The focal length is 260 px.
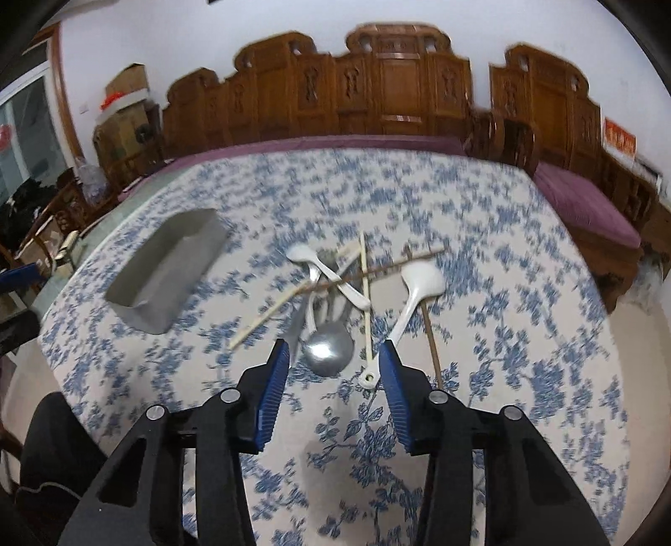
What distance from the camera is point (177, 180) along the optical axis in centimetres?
71.4

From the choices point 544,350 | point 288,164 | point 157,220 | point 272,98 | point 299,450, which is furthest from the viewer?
point 272,98

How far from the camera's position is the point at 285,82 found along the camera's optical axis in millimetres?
1092

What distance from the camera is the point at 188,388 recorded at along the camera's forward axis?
8.60 inches

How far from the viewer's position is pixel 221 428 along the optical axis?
0.061 meters

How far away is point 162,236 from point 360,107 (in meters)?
1.145

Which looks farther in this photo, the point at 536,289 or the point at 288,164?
the point at 288,164

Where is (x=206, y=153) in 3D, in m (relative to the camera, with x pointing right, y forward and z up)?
(-0.828, 1.377, 0.838)

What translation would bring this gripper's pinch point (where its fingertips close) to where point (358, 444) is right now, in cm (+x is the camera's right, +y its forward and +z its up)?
(1.8, 4.6, -9.0)

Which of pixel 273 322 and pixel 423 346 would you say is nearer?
pixel 423 346

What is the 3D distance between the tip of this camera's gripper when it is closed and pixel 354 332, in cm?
12.4

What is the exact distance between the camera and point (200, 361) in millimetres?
241

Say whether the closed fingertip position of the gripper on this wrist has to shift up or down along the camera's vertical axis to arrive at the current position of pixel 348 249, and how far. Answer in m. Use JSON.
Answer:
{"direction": "up", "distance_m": 0.082}

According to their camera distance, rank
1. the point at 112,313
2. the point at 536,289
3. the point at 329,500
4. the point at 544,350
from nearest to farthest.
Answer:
the point at 329,500 → the point at 544,350 → the point at 536,289 → the point at 112,313

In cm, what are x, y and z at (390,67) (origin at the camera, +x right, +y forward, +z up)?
(27.3, 91.1, 105.2)

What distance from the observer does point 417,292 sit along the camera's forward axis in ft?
0.835

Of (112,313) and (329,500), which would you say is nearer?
(329,500)

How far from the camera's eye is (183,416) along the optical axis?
67 millimetres

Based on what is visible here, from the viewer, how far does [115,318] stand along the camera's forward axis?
29.8 centimetres

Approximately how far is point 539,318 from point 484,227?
0.586 feet

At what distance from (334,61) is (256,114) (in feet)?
1.814

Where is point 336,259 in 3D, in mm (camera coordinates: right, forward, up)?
(2, 328, 30)

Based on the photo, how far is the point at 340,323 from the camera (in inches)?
9.86

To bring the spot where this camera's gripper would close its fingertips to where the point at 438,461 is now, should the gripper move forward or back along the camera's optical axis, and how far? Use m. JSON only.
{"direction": "back", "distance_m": 0.079}

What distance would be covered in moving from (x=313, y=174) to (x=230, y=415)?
0.550m

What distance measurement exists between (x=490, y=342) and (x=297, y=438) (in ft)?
0.659

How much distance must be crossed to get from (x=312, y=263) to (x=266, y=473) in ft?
0.755
